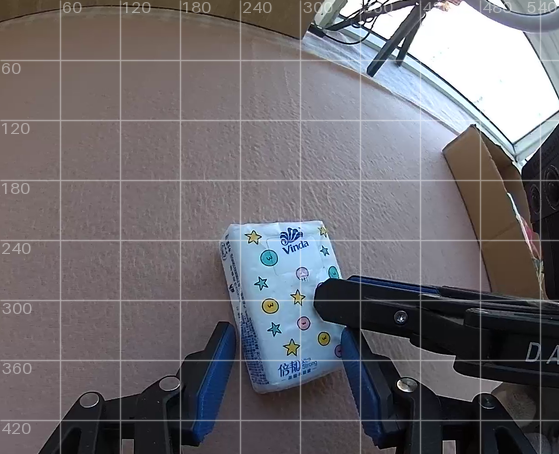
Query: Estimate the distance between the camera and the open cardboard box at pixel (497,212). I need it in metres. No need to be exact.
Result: I'd estimate 0.25 metres.
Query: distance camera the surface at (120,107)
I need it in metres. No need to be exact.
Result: Its depth is about 0.16 metres.
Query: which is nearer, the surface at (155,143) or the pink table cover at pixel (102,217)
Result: Going with the pink table cover at pixel (102,217).
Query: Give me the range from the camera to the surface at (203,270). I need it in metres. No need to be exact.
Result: Roughly 0.14 metres.
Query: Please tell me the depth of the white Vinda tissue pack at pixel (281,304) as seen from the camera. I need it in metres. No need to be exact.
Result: The white Vinda tissue pack at pixel (281,304) sits about 0.11 metres away.
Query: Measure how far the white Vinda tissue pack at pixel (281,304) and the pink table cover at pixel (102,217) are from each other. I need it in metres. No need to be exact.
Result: Around 0.10 metres.
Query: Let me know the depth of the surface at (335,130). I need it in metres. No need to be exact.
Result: Somewhere near 0.24 metres.
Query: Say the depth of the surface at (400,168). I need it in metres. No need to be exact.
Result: It's 0.26 metres away.
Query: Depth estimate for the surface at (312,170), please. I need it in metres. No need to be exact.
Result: Close to 0.20 metres.
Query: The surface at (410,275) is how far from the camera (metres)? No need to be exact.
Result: Looks like 0.20 metres.
